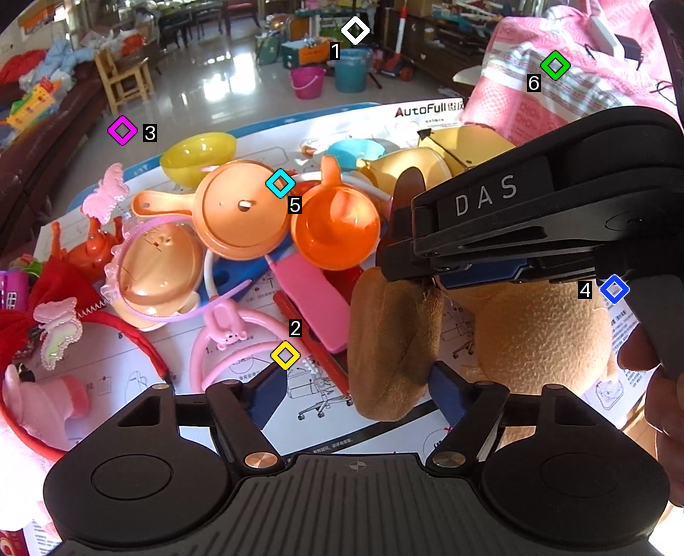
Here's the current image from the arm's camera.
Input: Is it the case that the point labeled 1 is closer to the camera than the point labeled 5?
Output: no
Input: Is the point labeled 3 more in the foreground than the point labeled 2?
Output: no
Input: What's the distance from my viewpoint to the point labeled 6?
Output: approximately 26.4 centimeters
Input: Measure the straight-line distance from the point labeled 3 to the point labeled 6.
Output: approximately 235.1 centimeters
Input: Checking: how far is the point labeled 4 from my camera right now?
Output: approximately 29.8 centimeters
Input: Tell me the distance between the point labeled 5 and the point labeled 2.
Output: approximately 14.4 centimeters
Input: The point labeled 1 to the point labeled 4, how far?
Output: approximately 275.8 centimeters
